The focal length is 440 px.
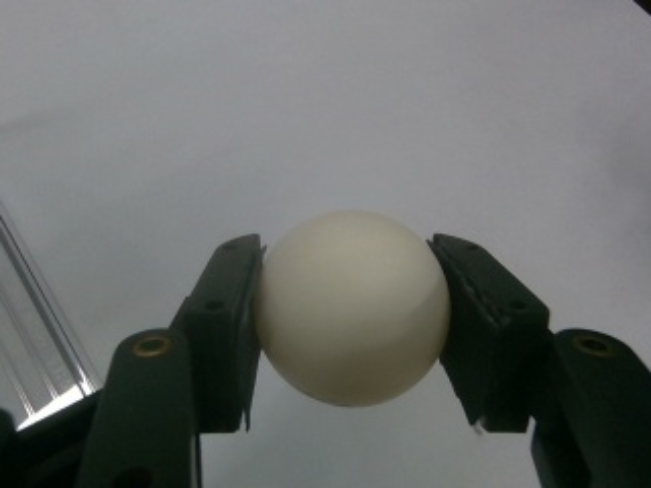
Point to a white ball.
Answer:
(350, 306)

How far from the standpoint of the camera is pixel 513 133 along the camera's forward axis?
0.33 m

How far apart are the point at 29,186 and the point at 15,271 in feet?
0.15

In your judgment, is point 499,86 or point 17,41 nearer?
point 17,41

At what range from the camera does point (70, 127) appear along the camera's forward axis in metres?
0.23

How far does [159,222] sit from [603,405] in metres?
0.21

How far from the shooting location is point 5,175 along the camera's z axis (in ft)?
0.69

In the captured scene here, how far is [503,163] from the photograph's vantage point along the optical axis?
0.31 metres

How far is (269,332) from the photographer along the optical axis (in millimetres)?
85

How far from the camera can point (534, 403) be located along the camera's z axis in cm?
7.5

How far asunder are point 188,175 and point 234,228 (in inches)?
1.57

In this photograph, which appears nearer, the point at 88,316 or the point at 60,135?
the point at 88,316

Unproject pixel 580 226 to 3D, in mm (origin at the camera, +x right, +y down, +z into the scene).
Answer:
(173, -12, 308)

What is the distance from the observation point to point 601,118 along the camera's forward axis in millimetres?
361

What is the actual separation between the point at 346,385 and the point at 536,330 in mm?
33

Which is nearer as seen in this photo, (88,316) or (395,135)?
(88,316)

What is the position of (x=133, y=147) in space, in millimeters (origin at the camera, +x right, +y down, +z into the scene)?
(-105, -53, 236)

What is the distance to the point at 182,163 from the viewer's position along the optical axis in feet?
0.79
